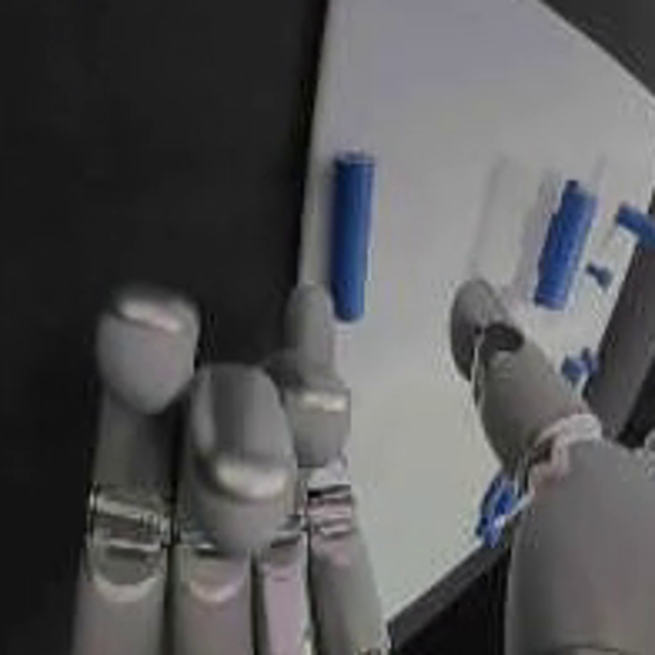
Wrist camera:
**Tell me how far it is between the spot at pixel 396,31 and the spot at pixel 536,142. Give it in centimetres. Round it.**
Approximately 11 cm.

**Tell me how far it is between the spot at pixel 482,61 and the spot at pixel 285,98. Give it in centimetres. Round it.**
Approximately 9 cm.

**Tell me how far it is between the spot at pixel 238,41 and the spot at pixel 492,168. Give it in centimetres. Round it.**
Approximately 13 cm.

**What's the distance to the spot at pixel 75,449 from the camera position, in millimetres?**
Close to 146 mm.

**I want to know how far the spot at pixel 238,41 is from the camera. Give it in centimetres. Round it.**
That's 13 cm.

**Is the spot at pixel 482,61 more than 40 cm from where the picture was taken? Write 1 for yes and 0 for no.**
0

